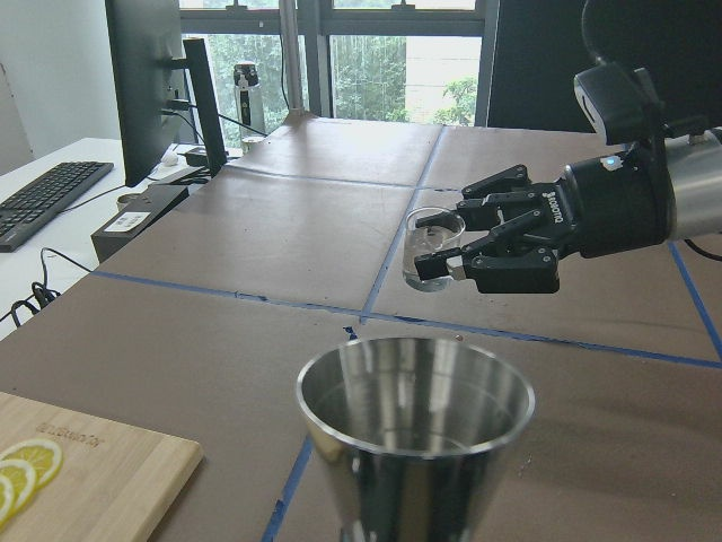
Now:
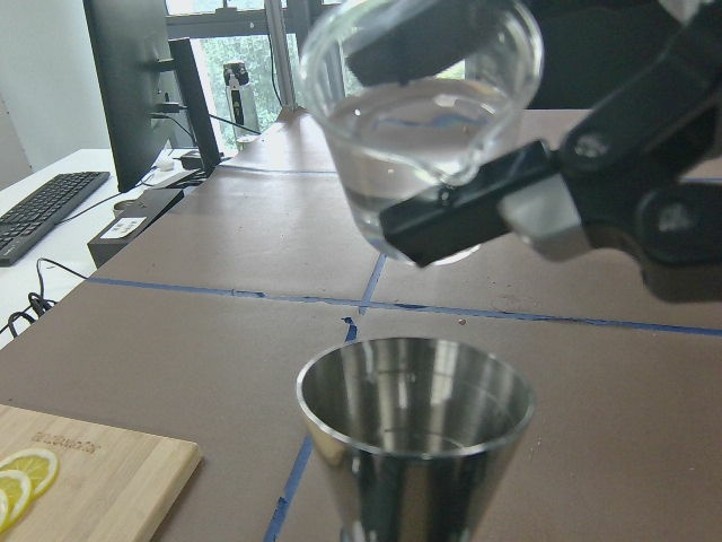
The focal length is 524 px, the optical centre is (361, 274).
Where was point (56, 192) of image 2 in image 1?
[60, 180]
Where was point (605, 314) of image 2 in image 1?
[597, 338]
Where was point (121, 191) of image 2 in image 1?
[127, 185]
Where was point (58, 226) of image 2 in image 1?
[60, 215]
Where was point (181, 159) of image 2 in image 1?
[185, 155]
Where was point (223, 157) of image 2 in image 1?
[228, 156]
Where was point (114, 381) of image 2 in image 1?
[117, 376]
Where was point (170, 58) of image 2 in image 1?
[184, 56]
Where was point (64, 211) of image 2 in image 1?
[67, 200]
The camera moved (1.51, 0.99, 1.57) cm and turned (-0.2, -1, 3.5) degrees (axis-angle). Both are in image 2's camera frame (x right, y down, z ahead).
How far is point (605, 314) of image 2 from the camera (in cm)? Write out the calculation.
Match in image 1: (597, 338)
Lens distortion: small
With the camera's turn undone = (597, 338) rotated by (0.2, 1, -3.5) degrees = (611, 322)
Parallax in y = 322 - 314 = 8 px, too small to triangulate
Depth by eye ≈ 57.6 cm
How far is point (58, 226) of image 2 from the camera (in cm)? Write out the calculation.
Match in image 1: (60, 215)
Lens distortion: small
With the camera's turn undone = (60, 215) rotated by (0.2, 1, -3.5) degrees = (69, 232)
Parallax in x = 69 - 58 = 11 px
Pixels from centre = 69 - 361 = -292 px
Depth = (focal length * move right - pixels from centre * move ahead) / parallax = (524 * 1.51 - (-292) * 1.57) / 11 = (791.24 - (-458.44)) / 11 = 1249.68 / 11 = 113.6 cm
